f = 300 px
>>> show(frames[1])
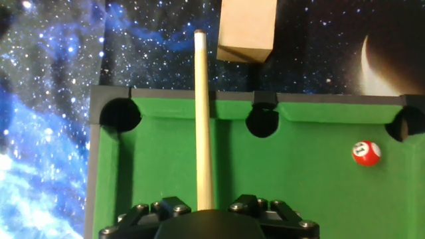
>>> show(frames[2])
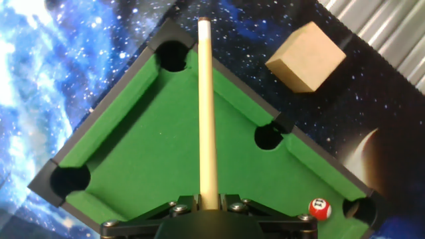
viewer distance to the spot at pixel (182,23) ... 39 cm.
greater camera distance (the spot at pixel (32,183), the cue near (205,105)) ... The spot at pixel (32,183).
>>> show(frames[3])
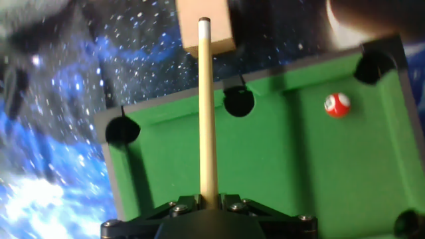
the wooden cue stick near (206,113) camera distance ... 19 cm.
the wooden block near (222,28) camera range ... 35 cm.
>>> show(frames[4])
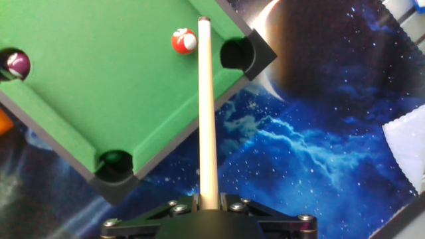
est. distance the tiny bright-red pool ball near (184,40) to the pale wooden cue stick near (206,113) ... 13 cm.
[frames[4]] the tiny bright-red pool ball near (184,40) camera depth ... 29 cm.
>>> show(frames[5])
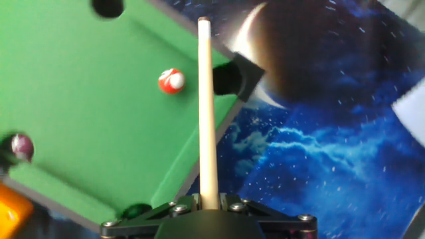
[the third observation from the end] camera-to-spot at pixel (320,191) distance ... 33 cm.
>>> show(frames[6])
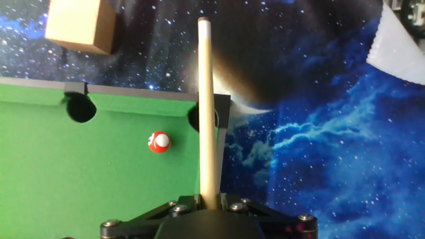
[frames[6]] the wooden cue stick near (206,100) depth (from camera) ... 19 cm.
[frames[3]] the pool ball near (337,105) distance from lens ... 31 cm.
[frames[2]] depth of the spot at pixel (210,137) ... 18 cm.
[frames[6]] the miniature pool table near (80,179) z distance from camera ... 36 cm.
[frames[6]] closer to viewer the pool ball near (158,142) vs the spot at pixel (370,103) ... The pool ball near (158,142).
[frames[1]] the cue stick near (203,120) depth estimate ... 24 cm.
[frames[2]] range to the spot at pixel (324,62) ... 36 cm.
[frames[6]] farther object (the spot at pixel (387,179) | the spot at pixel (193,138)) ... The spot at pixel (387,179).
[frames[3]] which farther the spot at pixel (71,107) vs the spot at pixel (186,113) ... The spot at pixel (71,107).
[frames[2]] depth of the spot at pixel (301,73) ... 36 cm.
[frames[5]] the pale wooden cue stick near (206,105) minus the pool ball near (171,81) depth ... -11 cm.
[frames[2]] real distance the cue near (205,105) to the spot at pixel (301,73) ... 20 cm.
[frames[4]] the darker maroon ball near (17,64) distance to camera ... 30 cm.
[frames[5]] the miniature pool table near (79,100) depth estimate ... 31 cm.
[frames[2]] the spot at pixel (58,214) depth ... 38 cm.
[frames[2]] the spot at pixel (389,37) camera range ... 43 cm.
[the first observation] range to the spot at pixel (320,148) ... 31 cm.
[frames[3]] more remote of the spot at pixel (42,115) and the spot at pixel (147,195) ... The spot at pixel (42,115).
